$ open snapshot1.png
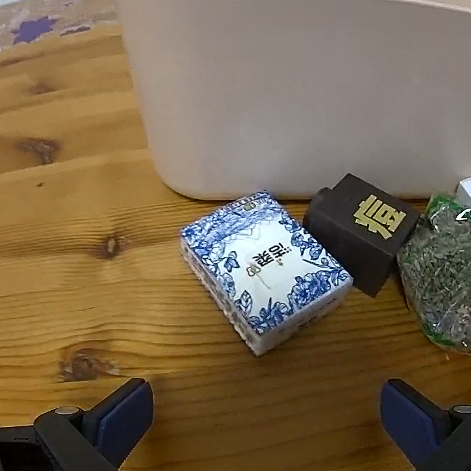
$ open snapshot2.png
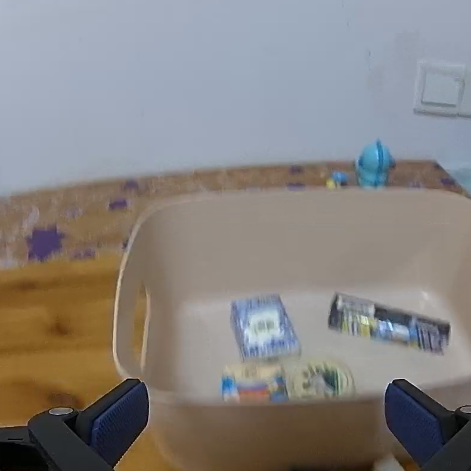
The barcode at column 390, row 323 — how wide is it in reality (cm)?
3.3

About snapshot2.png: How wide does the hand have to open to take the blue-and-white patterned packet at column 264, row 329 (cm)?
5.1

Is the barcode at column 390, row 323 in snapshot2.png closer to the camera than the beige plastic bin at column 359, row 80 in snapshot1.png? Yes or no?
No.

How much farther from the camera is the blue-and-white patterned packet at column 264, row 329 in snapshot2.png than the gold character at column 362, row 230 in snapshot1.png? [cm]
19.6

